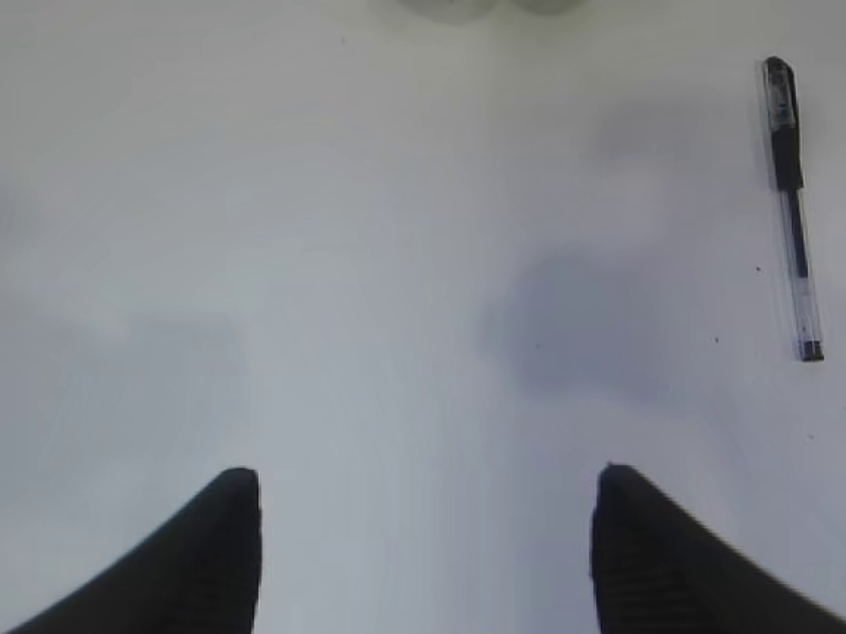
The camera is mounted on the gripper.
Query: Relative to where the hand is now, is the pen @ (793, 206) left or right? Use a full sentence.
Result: To center on the pen @ (793, 206), the arm must translate right.
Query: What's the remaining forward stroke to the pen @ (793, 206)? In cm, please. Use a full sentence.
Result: The forward offset of the pen @ (793, 206) from the gripper's fingertips along the tool axis is 24.7 cm.
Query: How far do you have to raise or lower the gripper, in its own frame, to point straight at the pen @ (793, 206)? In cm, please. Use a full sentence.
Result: In the wrist camera image, the vertical offset of the pen @ (793, 206) from the gripper's pointing line is 0.2 cm up.
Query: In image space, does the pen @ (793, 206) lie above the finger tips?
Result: Yes.
